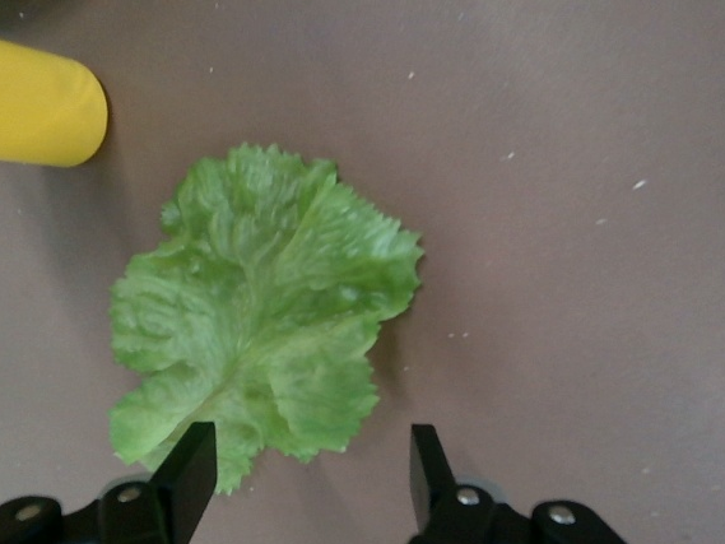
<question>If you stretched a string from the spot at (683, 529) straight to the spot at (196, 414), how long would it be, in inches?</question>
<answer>7.1 inches.</answer>
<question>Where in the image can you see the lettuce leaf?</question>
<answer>(263, 310)</answer>
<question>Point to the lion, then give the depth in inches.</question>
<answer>Not in view.</answer>
